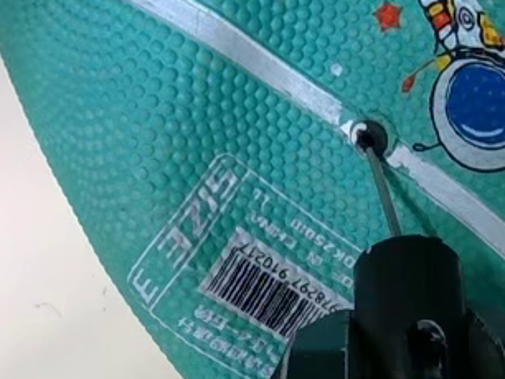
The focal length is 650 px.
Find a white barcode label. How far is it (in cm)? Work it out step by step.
Position in the image: (253, 282)
Endpoints: (254, 322), (293, 264)
Apparent size = sqrt((293 - 254)**2 + (322 - 264)**2) = 70 px
True size ~ 1.3 cm
Distance = focal length * true size / apparent size = 650 * 1.3 / 70 = 12.1 cm
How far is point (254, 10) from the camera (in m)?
0.12
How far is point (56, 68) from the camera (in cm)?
12.4
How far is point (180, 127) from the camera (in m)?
0.12
